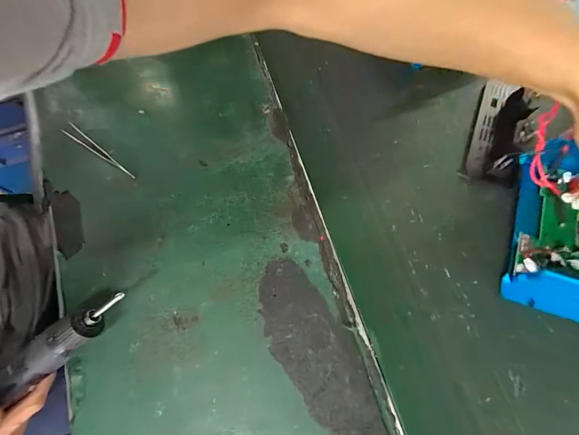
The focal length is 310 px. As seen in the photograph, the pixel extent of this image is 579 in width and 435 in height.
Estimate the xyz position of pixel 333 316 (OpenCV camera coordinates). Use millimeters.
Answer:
(42, 96, 305)

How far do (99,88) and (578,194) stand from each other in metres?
0.541

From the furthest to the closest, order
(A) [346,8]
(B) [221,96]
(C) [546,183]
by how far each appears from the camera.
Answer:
(B) [221,96] > (C) [546,183] > (A) [346,8]

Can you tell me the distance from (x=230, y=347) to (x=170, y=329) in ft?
0.205

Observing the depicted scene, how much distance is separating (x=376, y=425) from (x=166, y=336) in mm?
209

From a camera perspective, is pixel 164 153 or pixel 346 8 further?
pixel 164 153

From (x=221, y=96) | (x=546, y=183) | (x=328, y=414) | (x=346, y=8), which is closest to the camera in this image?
(x=346, y=8)

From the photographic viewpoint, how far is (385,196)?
0.363 m

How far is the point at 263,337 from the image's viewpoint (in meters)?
0.304

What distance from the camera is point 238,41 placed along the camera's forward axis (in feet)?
1.343

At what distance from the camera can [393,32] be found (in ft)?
0.651

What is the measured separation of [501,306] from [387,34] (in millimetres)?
290

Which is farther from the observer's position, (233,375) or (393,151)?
(393,151)

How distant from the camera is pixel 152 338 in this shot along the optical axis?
308 mm

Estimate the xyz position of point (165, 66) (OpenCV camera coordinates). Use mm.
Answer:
(-157, -190, 395)

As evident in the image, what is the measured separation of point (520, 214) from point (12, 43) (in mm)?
412

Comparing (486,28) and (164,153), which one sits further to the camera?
(164,153)

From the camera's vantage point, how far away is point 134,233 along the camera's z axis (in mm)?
343

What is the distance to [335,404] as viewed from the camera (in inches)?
11.14

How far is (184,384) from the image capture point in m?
0.294

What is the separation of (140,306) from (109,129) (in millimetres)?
219

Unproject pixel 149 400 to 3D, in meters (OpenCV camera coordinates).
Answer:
(-0.130, 0.169, 0.291)

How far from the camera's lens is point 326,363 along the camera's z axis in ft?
0.963
